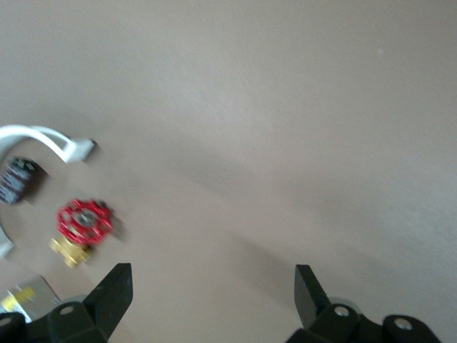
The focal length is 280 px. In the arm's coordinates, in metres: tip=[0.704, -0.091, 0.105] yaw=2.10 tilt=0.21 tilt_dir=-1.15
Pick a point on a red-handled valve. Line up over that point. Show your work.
Red-handled valve: pixel (83, 221)
Where the gripper would land: (243, 230)
Offset right in the image: about -0.154 m
Offset up in the image: about 0.010 m
Image right, in the arm's axes = (cos(yaw), sin(yaw)) = (cos(2.10), sin(2.10)) = (-0.505, 0.863)
Image up, in the arm's axes = (-sin(yaw), cos(yaw)) = (-0.863, -0.505)
Move = offset right * image right + offset up * image up = -0.154 * (-0.505, 0.863) + 0.010 * (-0.863, -0.505) = (0.069, -0.138) m
Goal = tip + move = (0.704, -0.091) + (0.069, -0.138) = (0.773, -0.229) m
Length of the move = sqrt(0.069^2 + (-0.138)^2) = 0.154 m
Already lined up (within 0.02 m)? 0.154 >= 0.02, so no
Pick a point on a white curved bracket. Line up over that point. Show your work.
White curved bracket: pixel (43, 135)
Where the gripper would land: (243, 230)
Offset right in the image: about -0.202 m
Offset up in the image: about 0.098 m
Image right, in the arm's axes = (cos(yaw), sin(yaw)) = (cos(2.10), sin(2.10)) = (-0.505, 0.863)
Image up, in the arm's axes = (-sin(yaw), cos(yaw)) = (-0.863, -0.505)
Move = offset right * image right + offset up * image up = -0.202 * (-0.505, 0.863) + 0.098 * (-0.863, -0.505) = (0.017, -0.224) m
Goal = tip + move = (0.704, -0.091) + (0.017, -0.224) = (0.721, -0.315) m
Length of the move = sqrt(0.017^2 + (-0.224)^2) = 0.225 m
Already lined up (within 0.02 m)? 0.225 >= 0.02, so no
